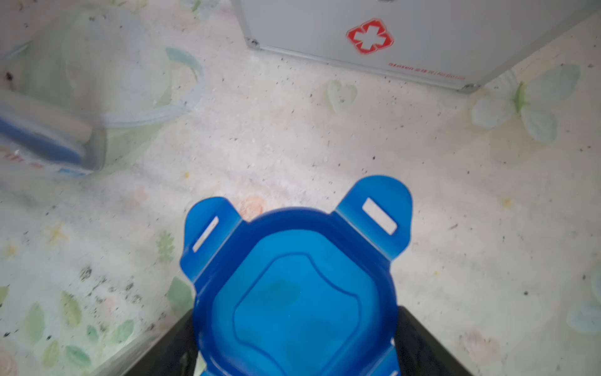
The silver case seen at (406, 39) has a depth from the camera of 7.2 in.
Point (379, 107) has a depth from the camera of 9.3 in.
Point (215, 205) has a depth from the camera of 3.5 in.
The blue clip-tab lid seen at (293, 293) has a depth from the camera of 3.4 in.
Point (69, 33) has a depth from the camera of 10.3 in.
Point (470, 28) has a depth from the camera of 6.2 in.
